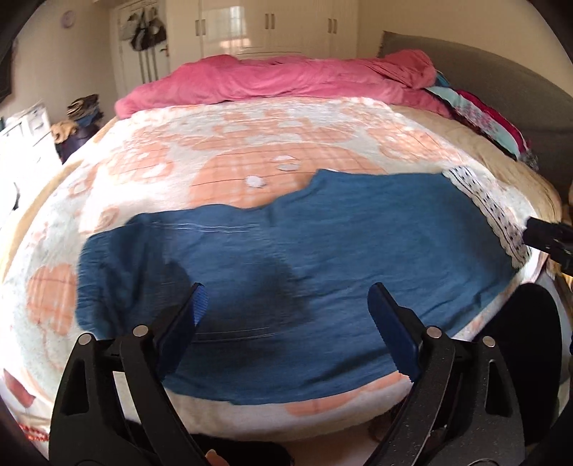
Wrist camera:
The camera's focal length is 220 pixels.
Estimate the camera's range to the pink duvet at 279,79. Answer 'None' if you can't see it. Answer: 27.8 inches
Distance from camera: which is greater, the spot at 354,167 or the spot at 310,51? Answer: the spot at 310,51
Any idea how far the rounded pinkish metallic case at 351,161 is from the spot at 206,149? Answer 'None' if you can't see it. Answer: None
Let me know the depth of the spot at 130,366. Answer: 1.7 inches
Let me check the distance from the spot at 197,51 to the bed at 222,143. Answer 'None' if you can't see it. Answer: 95.7 inches
